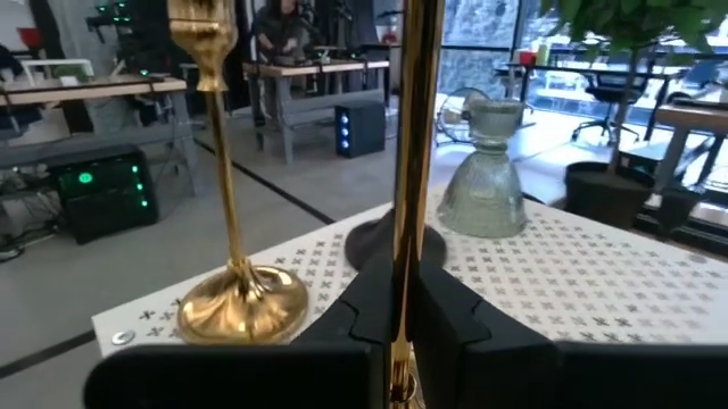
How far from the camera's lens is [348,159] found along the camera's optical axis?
3785mm

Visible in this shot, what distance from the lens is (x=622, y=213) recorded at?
0.546 metres

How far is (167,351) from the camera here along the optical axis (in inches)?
1.37

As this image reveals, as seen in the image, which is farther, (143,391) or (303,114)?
(303,114)

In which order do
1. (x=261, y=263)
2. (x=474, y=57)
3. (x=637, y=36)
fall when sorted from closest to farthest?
(x=261, y=263)
(x=637, y=36)
(x=474, y=57)

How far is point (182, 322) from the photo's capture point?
0.638ft

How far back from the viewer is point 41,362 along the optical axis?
58.10 inches

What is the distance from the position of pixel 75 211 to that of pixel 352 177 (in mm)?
1991

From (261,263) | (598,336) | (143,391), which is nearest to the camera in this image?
(143,391)

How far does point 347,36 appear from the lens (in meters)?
3.845

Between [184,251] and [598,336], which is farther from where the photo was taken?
[184,251]

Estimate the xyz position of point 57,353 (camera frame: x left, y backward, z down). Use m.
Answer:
(1.286, -1.518, 0.608)

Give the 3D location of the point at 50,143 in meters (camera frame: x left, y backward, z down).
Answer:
(2.091, -2.414, -0.427)

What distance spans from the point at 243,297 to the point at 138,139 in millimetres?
2971

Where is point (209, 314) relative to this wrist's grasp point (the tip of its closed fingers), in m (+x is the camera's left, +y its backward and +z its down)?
(0.092, -0.083, 0.037)

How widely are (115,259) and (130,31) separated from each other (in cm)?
203.4

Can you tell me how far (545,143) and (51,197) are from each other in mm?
4504

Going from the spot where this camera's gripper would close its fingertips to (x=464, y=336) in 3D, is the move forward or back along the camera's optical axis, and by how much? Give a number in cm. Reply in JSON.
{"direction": "back", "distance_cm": 4.9}

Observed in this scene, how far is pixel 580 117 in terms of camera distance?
13.577 feet

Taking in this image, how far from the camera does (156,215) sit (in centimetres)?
257.4

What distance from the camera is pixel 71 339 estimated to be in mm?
1590

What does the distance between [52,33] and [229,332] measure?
14.527 ft

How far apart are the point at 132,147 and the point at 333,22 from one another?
7.750ft

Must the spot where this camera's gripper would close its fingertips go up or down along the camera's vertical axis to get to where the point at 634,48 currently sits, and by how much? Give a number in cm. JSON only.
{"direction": "up", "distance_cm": 22.0}

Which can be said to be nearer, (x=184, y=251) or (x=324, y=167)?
(x=184, y=251)

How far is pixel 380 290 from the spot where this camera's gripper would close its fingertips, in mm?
31

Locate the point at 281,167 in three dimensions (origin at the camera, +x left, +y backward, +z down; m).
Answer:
(0.825, -3.598, -0.395)
